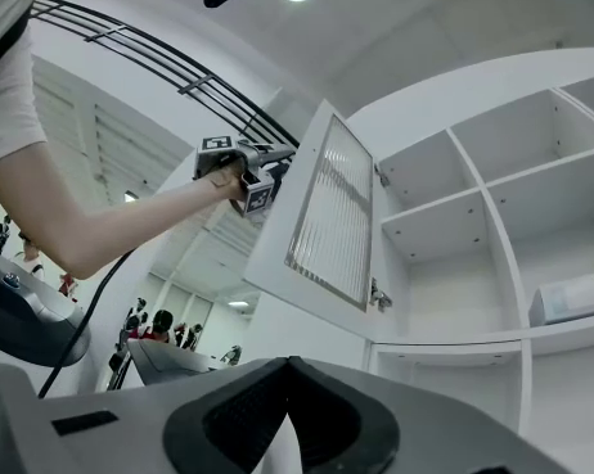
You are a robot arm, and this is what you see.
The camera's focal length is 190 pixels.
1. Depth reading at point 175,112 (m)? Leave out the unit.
1.33
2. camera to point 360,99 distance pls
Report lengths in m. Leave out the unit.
3.48
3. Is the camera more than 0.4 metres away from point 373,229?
Yes
